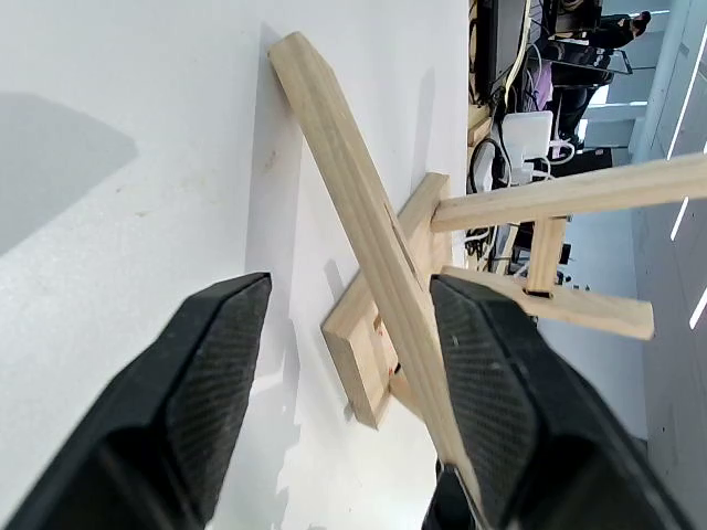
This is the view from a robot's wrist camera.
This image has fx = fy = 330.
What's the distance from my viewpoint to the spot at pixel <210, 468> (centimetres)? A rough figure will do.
7
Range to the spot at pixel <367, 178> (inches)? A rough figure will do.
6
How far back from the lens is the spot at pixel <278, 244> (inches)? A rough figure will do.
7
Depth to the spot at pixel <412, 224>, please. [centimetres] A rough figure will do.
31
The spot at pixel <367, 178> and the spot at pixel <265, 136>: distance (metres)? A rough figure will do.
0.06
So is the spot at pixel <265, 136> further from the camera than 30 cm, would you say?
no
